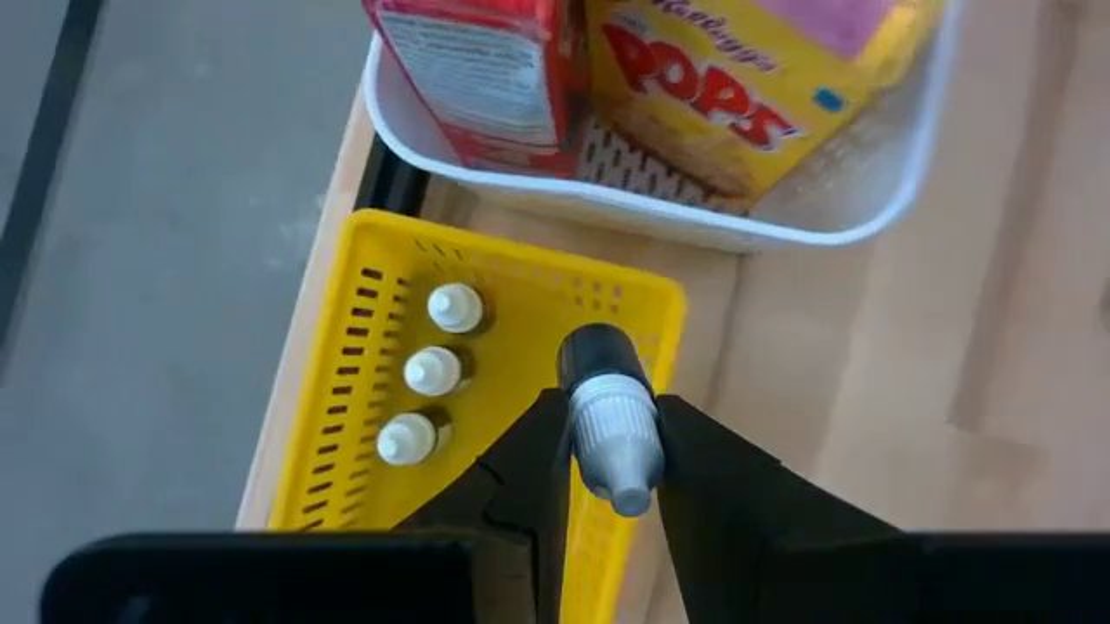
From where this photo was taken, how far away is the small white-capped bottle at pixel x=413, y=434? Answer in cm. A rough figure will do. Leave out the unit. Answer: 20
Would you mind estimating how wide the white cap at pixel x=434, y=366 is? Answer in cm. A rough figure will do. Leave out the unit. Answer: 2
Measure the straight-line distance from the yellow bin at pixel x=372, y=309 to the white cap at pixel x=434, y=366. Answer in cm. A rough figure will do. Leave out the unit. Answer: 3
distance from camera to the yellow bin at pixel x=372, y=309? Answer in cm. A rough figure will do. Leave out the unit. Answer: 20
